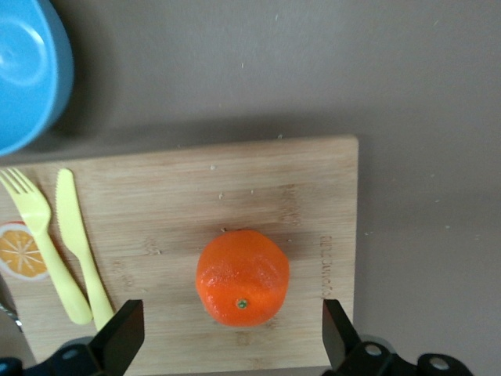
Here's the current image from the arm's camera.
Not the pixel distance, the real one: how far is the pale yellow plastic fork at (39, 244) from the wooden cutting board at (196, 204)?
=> ~14.0 cm
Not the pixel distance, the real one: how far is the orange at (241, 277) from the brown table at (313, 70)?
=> ~16.2 cm
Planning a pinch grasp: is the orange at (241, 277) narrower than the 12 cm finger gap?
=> Yes
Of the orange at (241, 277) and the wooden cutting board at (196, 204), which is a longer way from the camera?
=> The wooden cutting board
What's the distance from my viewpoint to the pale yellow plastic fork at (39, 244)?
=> ~25.7 cm
